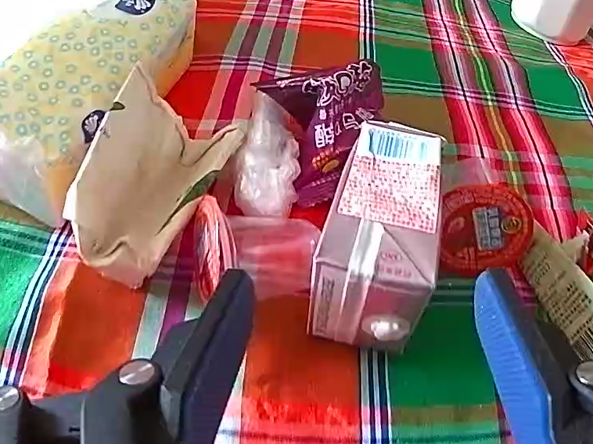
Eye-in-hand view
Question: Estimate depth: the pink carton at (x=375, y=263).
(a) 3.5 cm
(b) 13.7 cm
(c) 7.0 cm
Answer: (b)

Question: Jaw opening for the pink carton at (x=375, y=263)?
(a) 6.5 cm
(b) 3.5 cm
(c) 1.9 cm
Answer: (b)

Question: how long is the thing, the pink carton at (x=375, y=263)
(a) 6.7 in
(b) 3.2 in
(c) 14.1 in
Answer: (b)

